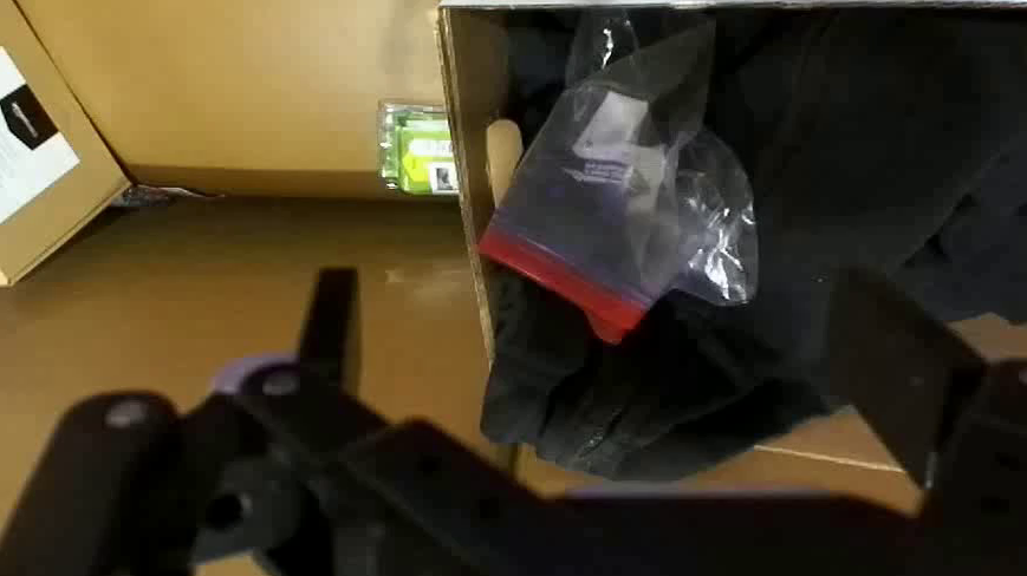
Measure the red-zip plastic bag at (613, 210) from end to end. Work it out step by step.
Real span ≈ 13.2 cm
Edge pixels: (583, 79), (639, 323)
Span in the image = √((639 − 583)² + (323 − 79)²) = 250 px
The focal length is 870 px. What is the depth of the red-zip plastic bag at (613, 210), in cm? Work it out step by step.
Distance from the camera = focal length × real span ÷ span in the image = 870 × 13.2 ÷ 250 = 45.9 cm
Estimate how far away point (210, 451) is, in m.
0.111
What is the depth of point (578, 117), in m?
0.455
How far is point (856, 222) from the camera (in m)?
0.490
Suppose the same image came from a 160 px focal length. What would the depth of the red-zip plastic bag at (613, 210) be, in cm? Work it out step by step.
Distance from the camera = focal length × real span ÷ span in the image = 160 × 13.2 ÷ 250 = 8.4 cm
